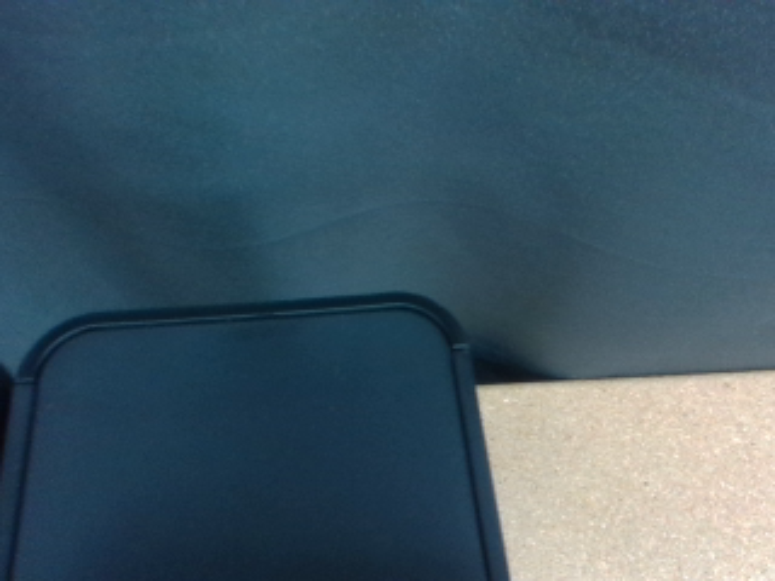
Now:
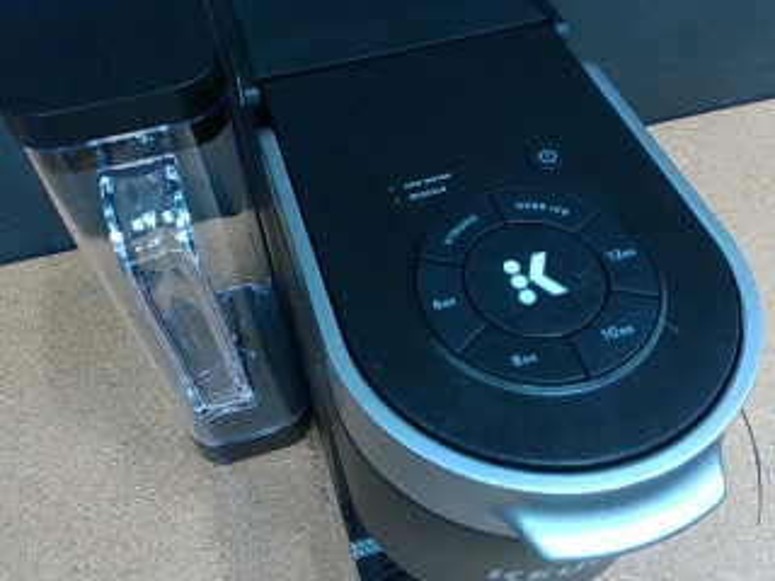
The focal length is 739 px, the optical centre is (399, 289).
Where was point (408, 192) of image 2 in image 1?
out of view
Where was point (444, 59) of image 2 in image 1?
out of view
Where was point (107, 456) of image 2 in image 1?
out of view
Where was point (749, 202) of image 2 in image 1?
out of view
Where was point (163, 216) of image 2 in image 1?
out of view
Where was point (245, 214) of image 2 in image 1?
out of view
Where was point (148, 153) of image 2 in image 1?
out of view
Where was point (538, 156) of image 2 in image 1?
out of view
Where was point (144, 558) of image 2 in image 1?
out of view
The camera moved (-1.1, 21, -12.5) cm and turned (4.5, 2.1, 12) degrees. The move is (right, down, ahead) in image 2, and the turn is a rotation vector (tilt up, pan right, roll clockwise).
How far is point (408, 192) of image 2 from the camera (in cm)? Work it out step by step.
Match in image 1: out of view, so can't triangulate
Depth by eye ≈ 22.1 cm
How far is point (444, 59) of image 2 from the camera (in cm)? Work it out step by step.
Match in image 1: out of view, so can't triangulate
Depth by eye ≈ 25.7 cm
